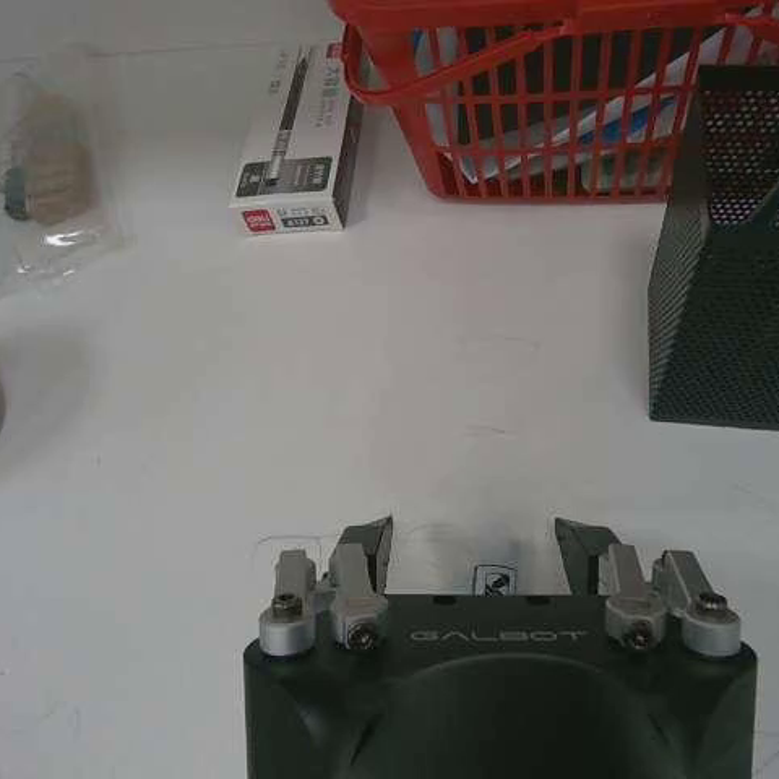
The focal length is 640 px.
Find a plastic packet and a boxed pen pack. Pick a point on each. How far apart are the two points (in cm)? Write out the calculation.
Plastic packet: pixel (47, 219), depth ≈ 35.8 cm
Boxed pen pack: pixel (292, 185), depth ≈ 32.5 cm
Difference across the image ≈ 14.8 cm
Depth difference = 35.8 − 32.5 = 3.3 cm
Straight-line distance = √(difference across the image² + depth difference²) = √(14.8² + 3.3²) = 15.2 cm
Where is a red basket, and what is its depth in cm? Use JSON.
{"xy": [526, 101], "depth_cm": 26.3}
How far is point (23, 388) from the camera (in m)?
0.309
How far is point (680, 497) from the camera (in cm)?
24.1
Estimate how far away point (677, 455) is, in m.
0.250
